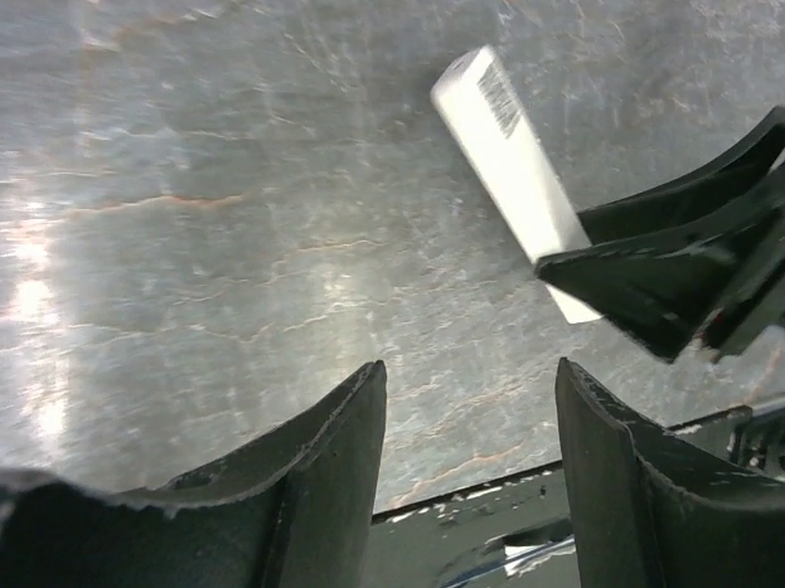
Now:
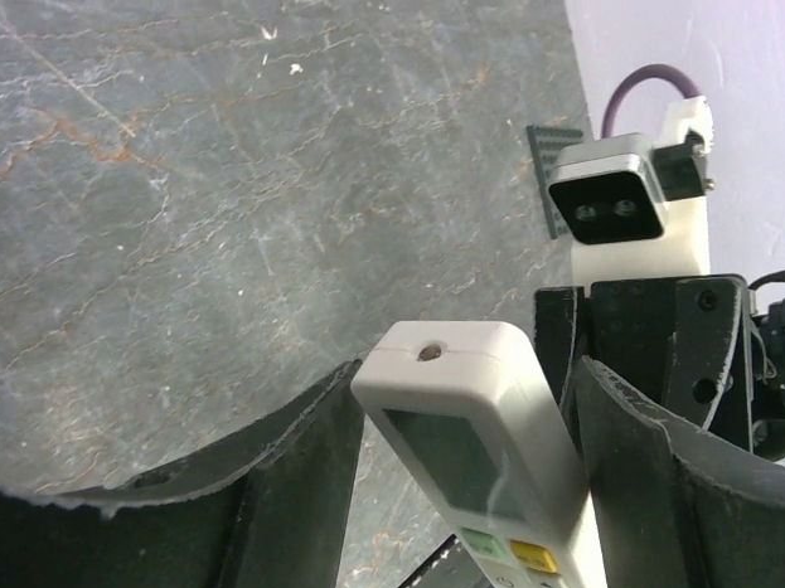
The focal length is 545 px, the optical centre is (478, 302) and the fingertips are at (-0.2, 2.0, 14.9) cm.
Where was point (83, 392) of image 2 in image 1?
[404, 179]
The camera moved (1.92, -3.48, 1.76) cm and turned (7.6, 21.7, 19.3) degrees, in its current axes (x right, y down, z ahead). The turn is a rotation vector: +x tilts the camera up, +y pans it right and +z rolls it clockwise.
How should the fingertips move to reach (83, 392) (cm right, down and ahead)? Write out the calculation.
Match in image 1: (404, 179)
Lens distortion: small
Corrected for the turn = (404, 179) rotated by (-7.6, -21.7, -19.3) degrees = (147, 313)
Parallax in y = 313 - 392 = -79 px
Pixels from centre = 313 - 302 = 11 px
Depth = (focal length * move down - pixels from centre * move ahead) / parallax = (545 * (-3.48) - 11 * 1.76) / (-79) = (-1896.6 - 19.36) / (-79) = -1915.96 / (-79) = 24.3 cm
Right of the camera: about -17.8 cm
Down from the camera: about 4.1 cm
Offset = (right, down, depth) - fingertips = (-17.8, 4.1, 24.3) - (-0.2, 2.0, 14.9) = (-17.6, 2.1, 9.4) cm
Is that point where the fingertips would close? no
